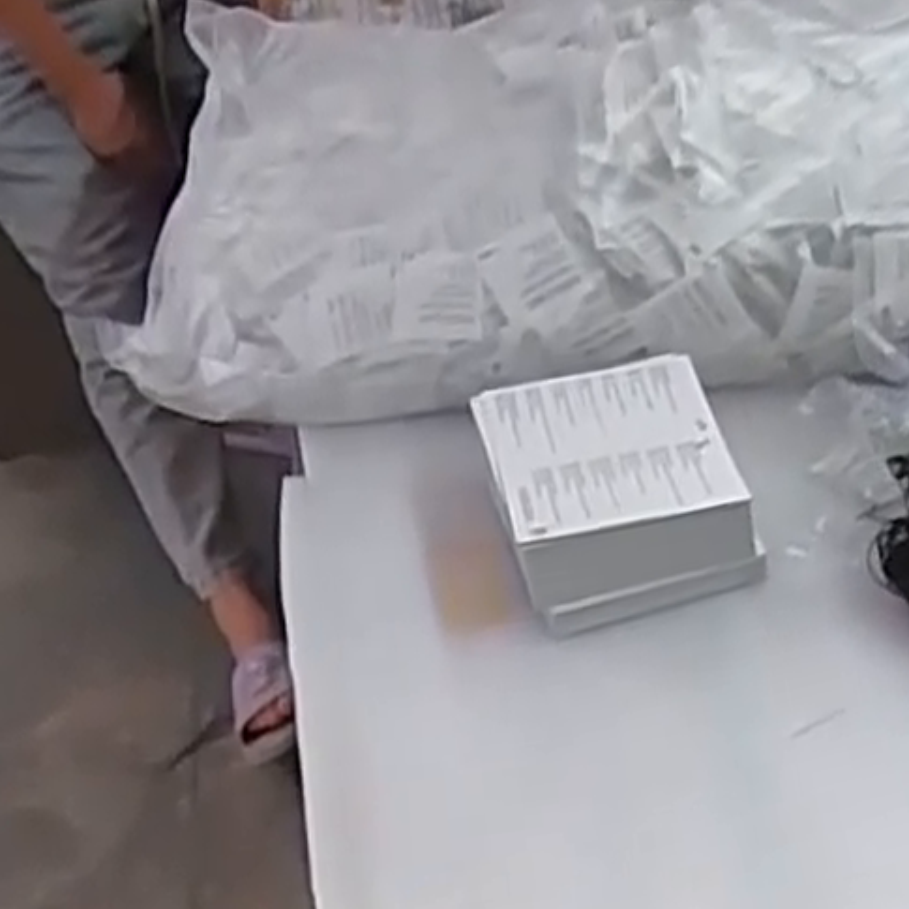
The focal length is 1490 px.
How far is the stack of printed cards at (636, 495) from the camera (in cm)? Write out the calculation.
Edge pixels: (588, 372), (657, 611)
Physical size ≈ 10.0 cm
Size in pixels = sqrt((657 - 588)^2 + (611 - 372)^2) = 249 px
Distance from the camera = focal length * physical size / size in pixels = 1490 * 10.0 / 249 = 59.8 cm
